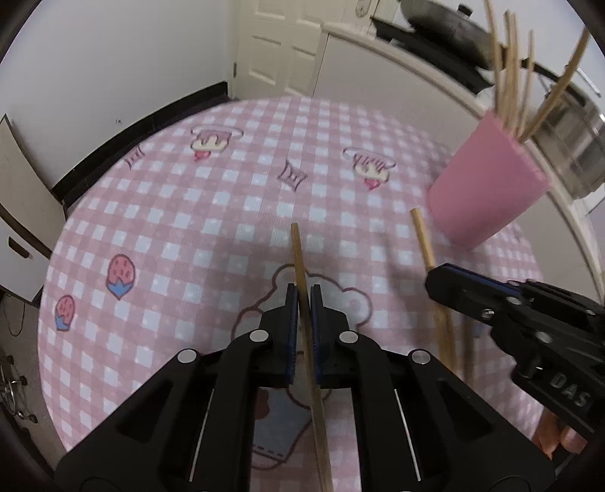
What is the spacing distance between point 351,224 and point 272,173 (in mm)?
74

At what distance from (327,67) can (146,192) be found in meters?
0.444

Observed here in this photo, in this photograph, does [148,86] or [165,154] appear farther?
[148,86]

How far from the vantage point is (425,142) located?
259 millimetres

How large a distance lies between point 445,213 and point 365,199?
75mm

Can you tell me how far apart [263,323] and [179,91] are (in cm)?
155.8

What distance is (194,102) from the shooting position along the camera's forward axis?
124.6 cm

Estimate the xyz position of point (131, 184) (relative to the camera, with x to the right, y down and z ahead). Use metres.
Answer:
(-0.146, -0.041, 0.155)

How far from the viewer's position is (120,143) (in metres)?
0.987

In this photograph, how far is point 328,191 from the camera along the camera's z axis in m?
0.184

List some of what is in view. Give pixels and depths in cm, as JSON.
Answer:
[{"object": "checked tablecloth", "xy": [189, 212], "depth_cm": 15.4}]

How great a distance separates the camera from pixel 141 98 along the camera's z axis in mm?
926

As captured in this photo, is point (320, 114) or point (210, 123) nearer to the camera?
point (210, 123)

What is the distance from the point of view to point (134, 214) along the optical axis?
0.143 meters

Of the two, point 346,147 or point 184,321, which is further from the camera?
point 346,147

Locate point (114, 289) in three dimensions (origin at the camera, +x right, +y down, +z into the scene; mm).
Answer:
(-126, 38, 115)

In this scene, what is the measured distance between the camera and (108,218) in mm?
136

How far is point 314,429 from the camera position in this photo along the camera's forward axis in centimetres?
9.2
